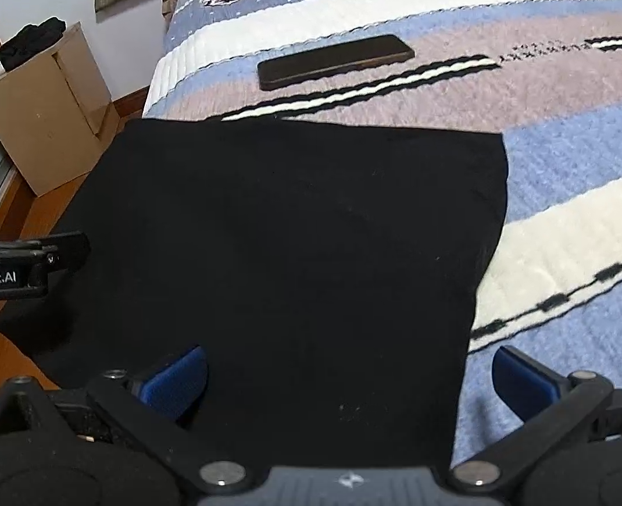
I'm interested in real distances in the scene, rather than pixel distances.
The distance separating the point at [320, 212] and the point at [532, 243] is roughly 4.7 in.
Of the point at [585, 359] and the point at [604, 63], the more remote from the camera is the point at [604, 63].
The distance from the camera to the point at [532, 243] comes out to 8.6 in.
